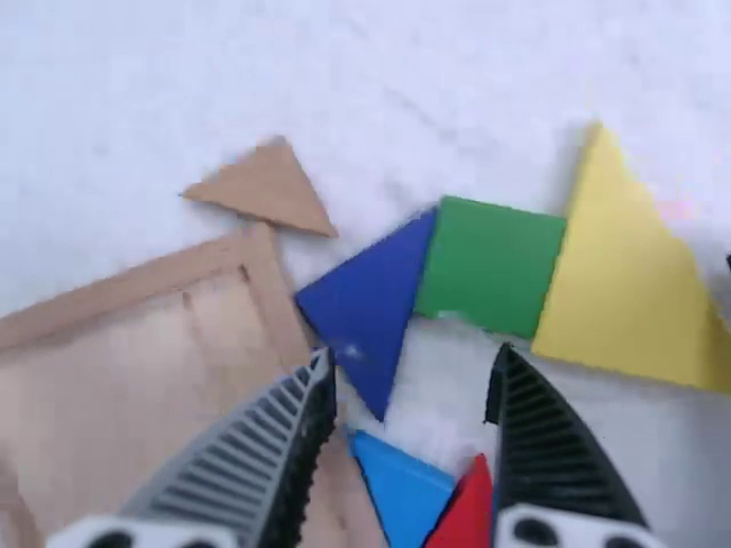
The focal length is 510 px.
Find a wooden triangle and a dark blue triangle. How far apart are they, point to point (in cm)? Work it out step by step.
Wooden triangle: pixel (265, 190), depth ≈ 17.2 cm
Dark blue triangle: pixel (372, 299), depth ≈ 16.8 cm
Offset across the image ≈ 5.1 cm
Depth offset = 17.2 − 16.8 = 0.4 cm
Total distance = √(offset across the image² + depth offset²) = √(5.1² + 0.4²) = 5.1 cm
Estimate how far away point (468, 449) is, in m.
0.167
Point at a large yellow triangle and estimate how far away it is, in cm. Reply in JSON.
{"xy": [621, 285], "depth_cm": 15.7}
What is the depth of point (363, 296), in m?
0.168
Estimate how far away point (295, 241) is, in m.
0.172
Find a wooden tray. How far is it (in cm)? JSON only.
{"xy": [127, 344], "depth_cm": 18.3}
